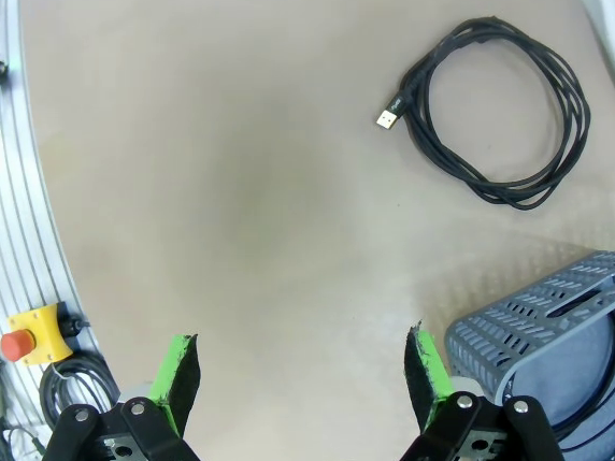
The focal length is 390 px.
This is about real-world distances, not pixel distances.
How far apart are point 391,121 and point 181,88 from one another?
7.04 inches

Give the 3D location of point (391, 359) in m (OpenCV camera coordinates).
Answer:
(0.072, 0.111, 0.315)

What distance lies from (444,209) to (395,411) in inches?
7.24

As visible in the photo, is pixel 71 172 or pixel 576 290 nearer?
pixel 576 290

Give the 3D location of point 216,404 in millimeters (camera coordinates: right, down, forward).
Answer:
(-81, 156, 318)

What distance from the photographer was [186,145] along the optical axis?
1.012ft

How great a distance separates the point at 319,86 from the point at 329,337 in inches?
8.23

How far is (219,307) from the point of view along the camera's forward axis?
31.4cm

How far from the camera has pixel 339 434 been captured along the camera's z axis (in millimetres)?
318

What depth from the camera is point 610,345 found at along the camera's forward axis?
0.311m

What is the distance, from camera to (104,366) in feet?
1.463

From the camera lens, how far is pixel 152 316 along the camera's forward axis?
0.315m

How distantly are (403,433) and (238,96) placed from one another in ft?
1.097

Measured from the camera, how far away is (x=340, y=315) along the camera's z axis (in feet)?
1.029

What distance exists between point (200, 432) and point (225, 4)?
1.290 ft

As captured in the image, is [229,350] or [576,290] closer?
[576,290]

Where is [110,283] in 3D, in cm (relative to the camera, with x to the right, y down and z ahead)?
(-17.6, 4.7, 31.4)

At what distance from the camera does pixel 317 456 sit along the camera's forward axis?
320mm

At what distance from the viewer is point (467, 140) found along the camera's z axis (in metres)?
0.307

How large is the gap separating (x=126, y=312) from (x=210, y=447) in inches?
5.91

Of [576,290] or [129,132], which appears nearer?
[576,290]
